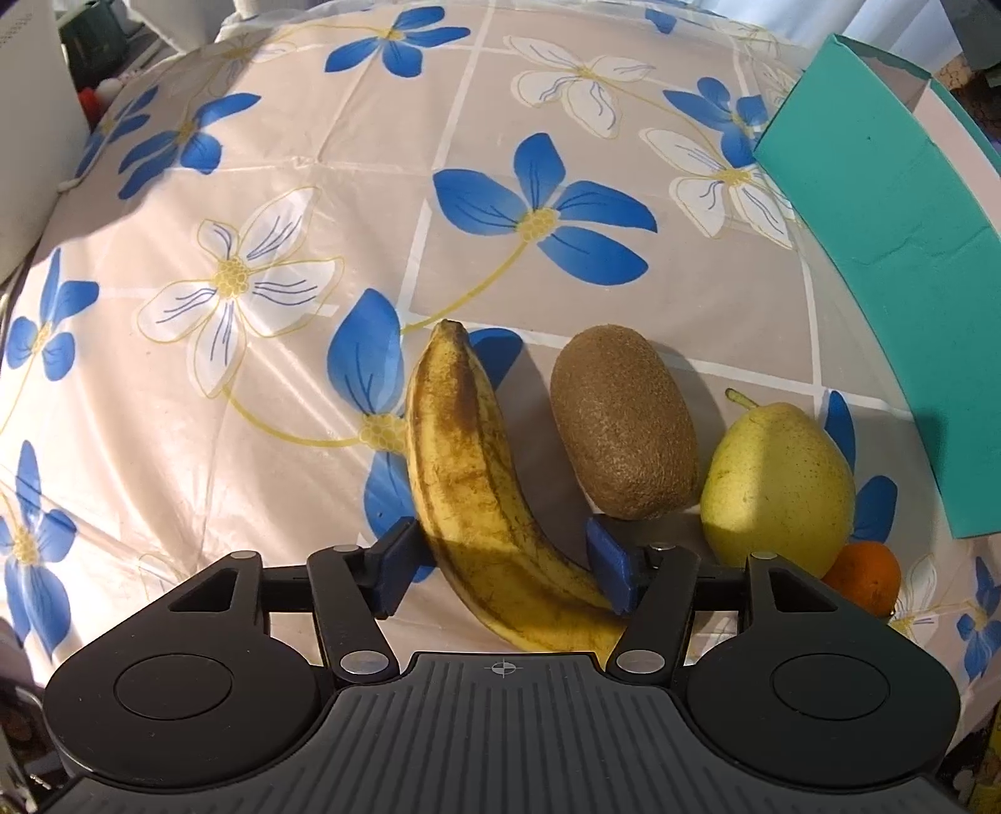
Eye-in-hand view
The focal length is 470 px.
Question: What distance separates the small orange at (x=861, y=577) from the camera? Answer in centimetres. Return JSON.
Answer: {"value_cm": 13.9}

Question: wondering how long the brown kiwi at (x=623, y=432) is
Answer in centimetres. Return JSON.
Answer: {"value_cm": 7.0}

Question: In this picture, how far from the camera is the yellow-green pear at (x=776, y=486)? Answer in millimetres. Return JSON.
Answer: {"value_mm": 131}

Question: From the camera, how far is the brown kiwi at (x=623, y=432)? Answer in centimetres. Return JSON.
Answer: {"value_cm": 14.5}

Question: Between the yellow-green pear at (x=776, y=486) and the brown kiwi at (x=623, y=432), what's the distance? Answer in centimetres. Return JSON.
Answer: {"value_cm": 5.5}

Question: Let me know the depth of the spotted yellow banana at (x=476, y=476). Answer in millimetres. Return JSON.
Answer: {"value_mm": 140}

